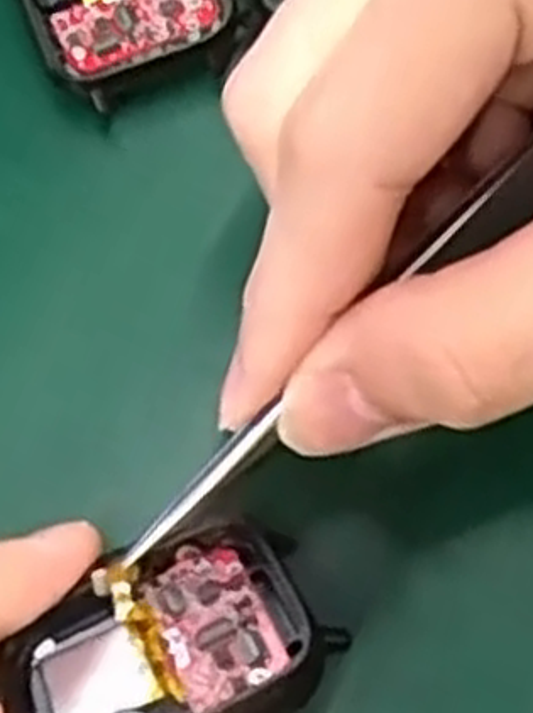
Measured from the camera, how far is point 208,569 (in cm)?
18.9

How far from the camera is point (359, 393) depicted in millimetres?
176

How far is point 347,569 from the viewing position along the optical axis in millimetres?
209

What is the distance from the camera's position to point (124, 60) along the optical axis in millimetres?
225

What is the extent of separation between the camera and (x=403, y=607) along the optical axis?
0.21 m

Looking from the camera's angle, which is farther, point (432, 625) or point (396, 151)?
point (432, 625)

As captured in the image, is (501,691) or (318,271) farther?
(501,691)

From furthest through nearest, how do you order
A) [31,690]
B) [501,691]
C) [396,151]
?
1. [501,691]
2. [31,690]
3. [396,151]

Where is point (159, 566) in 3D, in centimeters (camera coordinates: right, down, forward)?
(-1.6, 3.2, 19.3)

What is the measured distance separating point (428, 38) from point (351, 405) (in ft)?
0.18

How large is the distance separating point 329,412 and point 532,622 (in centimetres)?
5.7

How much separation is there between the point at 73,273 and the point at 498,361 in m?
0.09

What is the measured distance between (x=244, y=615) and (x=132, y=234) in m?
0.08

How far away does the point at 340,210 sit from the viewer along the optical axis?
0.16 metres

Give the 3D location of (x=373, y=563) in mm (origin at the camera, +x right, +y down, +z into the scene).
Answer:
(18, 34, 210)

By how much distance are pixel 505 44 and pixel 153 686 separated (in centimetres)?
9.9

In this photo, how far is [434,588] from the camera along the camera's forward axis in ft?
0.69

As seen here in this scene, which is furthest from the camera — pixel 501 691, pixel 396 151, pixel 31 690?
pixel 501 691

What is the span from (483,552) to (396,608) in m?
0.02

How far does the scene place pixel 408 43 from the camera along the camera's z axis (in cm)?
15.4

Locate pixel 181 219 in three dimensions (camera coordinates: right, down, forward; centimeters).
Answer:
(-1.5, -2.5, 22.2)

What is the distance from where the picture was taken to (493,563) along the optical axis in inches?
8.28

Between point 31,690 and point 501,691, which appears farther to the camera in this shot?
point 501,691
